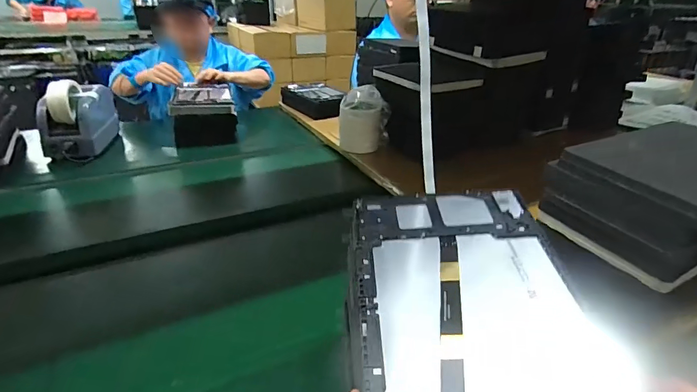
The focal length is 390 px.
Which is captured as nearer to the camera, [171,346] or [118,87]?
[171,346]

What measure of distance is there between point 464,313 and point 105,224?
3.249ft

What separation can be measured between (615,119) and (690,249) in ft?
2.831

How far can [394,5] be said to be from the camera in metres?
1.414

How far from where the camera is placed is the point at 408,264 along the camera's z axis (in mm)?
302

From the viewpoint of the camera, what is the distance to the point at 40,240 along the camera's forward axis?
1.001 m

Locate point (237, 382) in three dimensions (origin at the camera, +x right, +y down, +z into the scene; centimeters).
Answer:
(-11.8, 19.8, 42.0)

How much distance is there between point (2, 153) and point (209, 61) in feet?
2.187

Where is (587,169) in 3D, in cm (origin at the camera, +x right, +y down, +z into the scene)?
(25.9, -2.8, 42.8)

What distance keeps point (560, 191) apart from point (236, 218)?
1.666 ft

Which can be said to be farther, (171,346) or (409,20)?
(409,20)

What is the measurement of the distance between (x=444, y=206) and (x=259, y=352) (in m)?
0.275

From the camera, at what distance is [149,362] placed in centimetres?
44.2

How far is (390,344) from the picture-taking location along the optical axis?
0.249 m

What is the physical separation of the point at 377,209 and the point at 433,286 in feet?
0.314

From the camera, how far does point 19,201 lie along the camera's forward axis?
0.935 m

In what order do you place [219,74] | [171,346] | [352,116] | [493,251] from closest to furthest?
1. [493,251]
2. [171,346]
3. [352,116]
4. [219,74]

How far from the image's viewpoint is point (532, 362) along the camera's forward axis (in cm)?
23.3

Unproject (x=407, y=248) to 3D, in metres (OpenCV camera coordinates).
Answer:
(0.047, 0.042, 0.315)

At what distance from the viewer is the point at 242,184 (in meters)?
1.047

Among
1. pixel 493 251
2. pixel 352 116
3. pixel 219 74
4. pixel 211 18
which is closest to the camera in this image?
pixel 493 251

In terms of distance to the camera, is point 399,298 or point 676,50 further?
point 676,50

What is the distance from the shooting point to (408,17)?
1418mm
